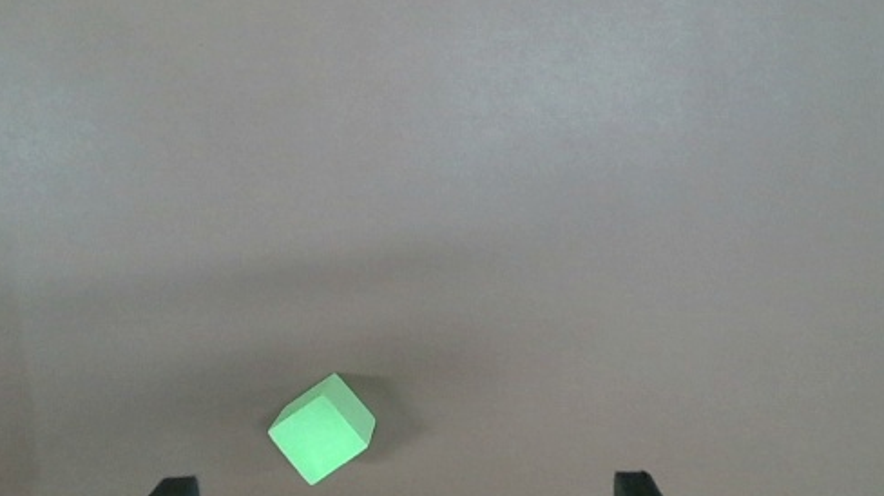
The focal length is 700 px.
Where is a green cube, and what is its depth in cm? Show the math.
Pixel: (321, 428)
Edge pixels: (287, 456), (360, 402)
Size in the image = √((360 - 287)² + (456 - 402)²) = 91 px
True size ≈ 7.4 cm
Depth = focal length × true size / size in the image = 700 × 7.4 / 91 = 56.9 cm
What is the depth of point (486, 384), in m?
0.634
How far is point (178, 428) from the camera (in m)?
0.644
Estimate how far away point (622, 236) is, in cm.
61.7
